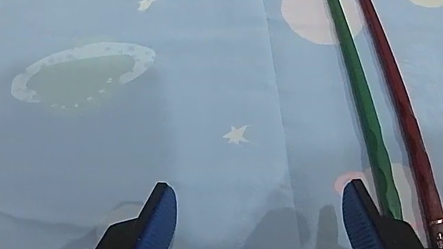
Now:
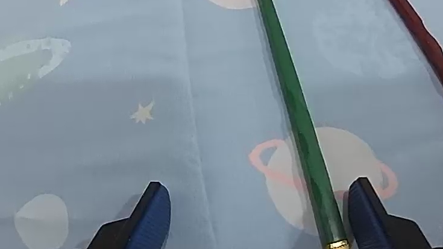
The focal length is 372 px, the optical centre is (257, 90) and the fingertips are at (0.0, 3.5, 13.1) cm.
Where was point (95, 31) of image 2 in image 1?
[181, 45]
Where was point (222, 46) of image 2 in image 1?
[308, 80]
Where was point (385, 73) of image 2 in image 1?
out of view
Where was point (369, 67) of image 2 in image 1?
[436, 116]
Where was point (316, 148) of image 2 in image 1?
[393, 184]
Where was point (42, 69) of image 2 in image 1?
[124, 76]
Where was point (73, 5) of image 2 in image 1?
[154, 14]
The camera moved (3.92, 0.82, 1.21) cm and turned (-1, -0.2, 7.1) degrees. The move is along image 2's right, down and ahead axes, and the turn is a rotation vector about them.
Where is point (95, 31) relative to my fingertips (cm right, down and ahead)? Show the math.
Same point in image 1: (181, 45)
Lens distortion: too large to triangulate
Depth: about 16.6 cm
Right of the camera: about -7.8 cm
Down from the camera: about -2.8 cm
From the fingertips = (right, down, depth) - fingertips = (-7.8, -2.8, 16.6) - (0.0, 3.5, 13.1) = (-7.8, -6.3, 3.5) cm
Between the fingers? no
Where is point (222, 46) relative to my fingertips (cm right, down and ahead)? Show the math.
Same point in image 1: (308, 80)
Lens distortion: small
Without the rotation = (308, 80) rotated by (1, 0.2, -7.1) degrees = (307, 67)
Parallax in x = 307 - 222 = 85 px
Pixels from centre = 307 - 257 = 50 px
Depth = (focal length * move right - pixels from centre * move ahead) / parallax = (372 * 3.92 - 50 * 1.21) / 85 = (1458.24 - 60.5) / 85 = 1397.74 / 85 = 16.4 cm
Right of the camera = (x - centre x) * depth / focal length = (222 - 257) * 16.4 / 372 = -1.5 cm
Down from the camera = (y - centre y) * depth / focal length = (46 - 90) * 16.4 / 372 = -1.9 cm
From the fingertips = (right, down, depth) - fingertips = (-1.5, -1.9, 16.4) - (0.0, 3.5, 13.1) = (-1.5, -5.4, 3.3) cm
Between the fingers? no
